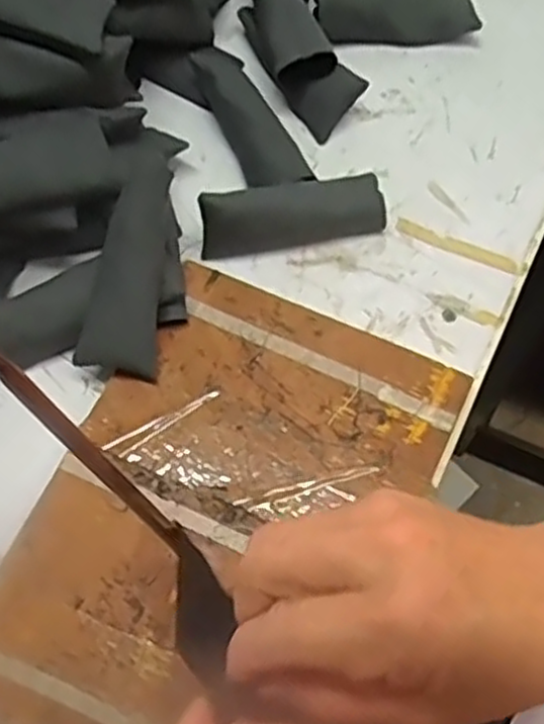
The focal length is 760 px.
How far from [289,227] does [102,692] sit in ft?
0.894

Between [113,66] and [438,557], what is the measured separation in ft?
1.099

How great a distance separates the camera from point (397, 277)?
1.470ft

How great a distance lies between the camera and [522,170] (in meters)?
0.476

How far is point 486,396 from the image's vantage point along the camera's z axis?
1014 millimetres

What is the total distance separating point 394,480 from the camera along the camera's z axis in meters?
0.382

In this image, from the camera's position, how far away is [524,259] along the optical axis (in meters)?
0.451

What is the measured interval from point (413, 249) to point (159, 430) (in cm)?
18.5

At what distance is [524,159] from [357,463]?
0.229 meters

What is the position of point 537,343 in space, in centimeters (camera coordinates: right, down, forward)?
(32.3, -2.2, 91.9)

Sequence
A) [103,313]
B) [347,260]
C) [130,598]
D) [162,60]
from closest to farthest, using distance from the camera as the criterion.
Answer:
[130,598]
[103,313]
[347,260]
[162,60]

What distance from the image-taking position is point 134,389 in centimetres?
41.0

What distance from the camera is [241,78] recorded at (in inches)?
19.47

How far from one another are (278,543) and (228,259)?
0.263 m

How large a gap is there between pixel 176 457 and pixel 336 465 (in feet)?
0.272

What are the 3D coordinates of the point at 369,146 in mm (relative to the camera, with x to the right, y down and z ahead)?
(61, -133, 489)

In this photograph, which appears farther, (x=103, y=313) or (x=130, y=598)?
(x=103, y=313)

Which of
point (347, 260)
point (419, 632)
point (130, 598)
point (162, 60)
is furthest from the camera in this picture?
point (162, 60)

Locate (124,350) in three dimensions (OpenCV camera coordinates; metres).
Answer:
(-0.077, -0.005, 0.401)

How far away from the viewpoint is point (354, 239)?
0.458 metres

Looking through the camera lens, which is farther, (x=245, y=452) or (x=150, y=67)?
(x=150, y=67)

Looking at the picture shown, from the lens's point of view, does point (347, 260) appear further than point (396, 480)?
Yes

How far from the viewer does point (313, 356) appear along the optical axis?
1.362 ft
